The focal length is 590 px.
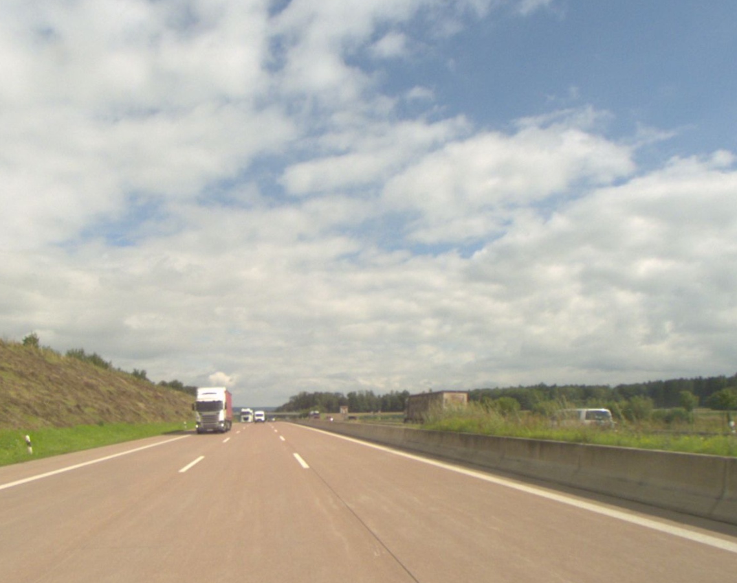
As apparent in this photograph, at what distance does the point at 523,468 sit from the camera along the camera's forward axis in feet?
45.1

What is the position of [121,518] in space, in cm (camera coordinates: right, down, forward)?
(-398, 360, 852)

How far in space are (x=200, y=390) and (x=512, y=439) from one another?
132 ft

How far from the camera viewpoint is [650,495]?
9.51 metres

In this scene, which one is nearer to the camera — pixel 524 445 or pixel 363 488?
pixel 363 488

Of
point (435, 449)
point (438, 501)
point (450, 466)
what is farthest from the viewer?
point (435, 449)

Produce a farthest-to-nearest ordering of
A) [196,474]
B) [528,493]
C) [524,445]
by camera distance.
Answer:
[196,474]
[524,445]
[528,493]

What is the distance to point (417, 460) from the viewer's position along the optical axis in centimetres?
1861

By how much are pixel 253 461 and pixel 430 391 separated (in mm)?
47322

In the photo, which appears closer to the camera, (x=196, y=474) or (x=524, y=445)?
(x=524, y=445)

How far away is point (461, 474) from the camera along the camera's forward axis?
14633 millimetres

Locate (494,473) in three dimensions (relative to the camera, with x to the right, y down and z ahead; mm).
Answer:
(3013, 4512, 14704)

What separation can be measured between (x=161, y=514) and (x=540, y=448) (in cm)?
830

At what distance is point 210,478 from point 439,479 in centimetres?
576

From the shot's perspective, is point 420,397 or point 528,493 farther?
point 420,397

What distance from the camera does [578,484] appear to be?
11335 millimetres

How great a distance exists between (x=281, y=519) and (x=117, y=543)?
8.80ft

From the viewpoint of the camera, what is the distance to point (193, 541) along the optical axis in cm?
705

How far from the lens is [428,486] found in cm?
1239

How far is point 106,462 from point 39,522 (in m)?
12.5

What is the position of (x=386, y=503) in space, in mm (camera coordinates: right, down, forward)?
(306, 3746, 10179)

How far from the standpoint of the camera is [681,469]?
9061 mm

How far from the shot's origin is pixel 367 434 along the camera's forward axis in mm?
33187
